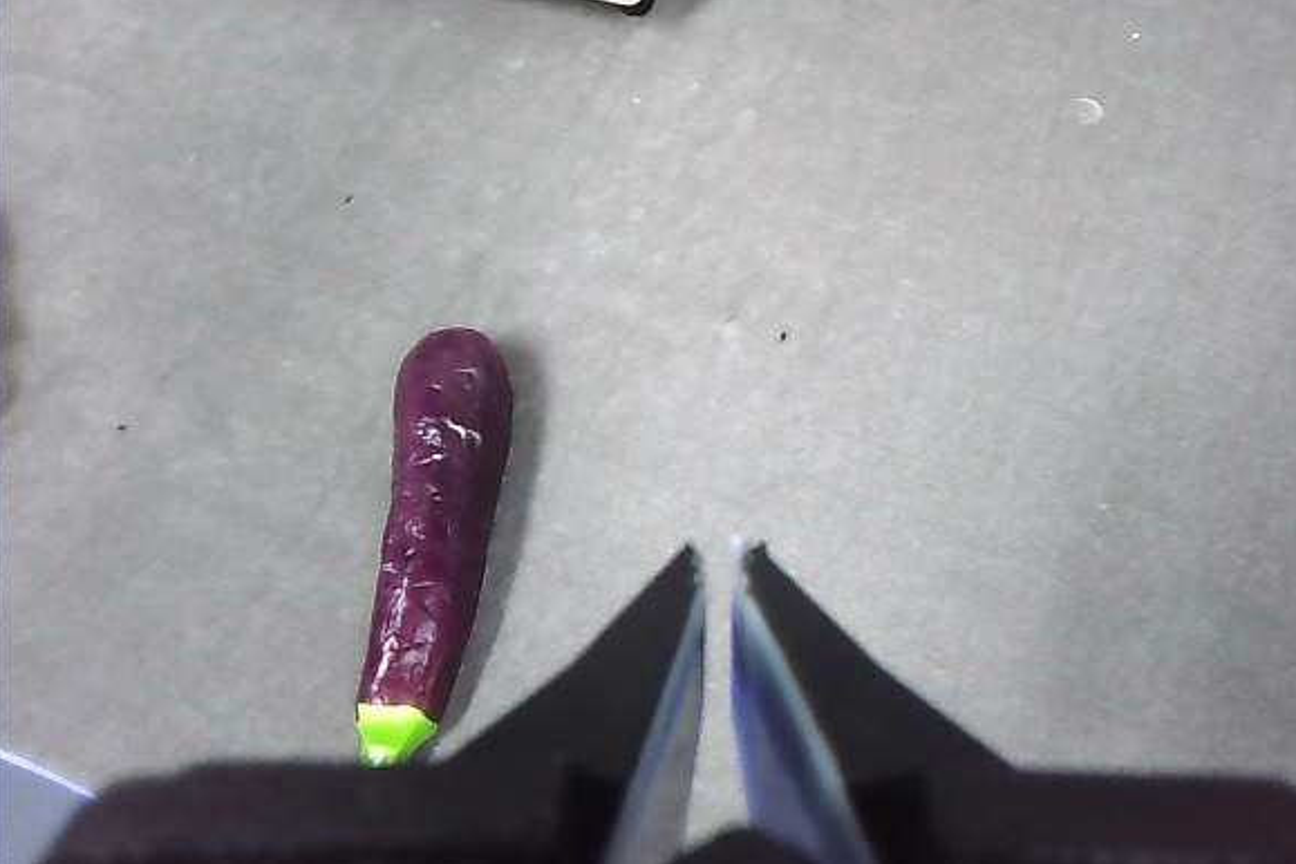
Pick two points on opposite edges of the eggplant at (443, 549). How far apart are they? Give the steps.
Actual size ≈ 3.7 cm
Endpoints: (383, 542), (487, 555)
Size in pixels = √((487 - 383)² + (555 - 542)²) = 105 px
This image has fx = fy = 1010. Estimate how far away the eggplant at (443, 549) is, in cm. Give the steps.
Distance from the camera = focal length × actual size / size in pixels = 1010 × 3.7 / 105 = 35.6 cm
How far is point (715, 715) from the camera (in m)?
0.352
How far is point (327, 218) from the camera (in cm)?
46.2
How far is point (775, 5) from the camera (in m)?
0.504
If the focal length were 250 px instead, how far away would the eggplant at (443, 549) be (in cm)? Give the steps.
Distance from the camera = focal length × actual size / size in pixels = 250 × 3.7 / 105 = 8.8 cm
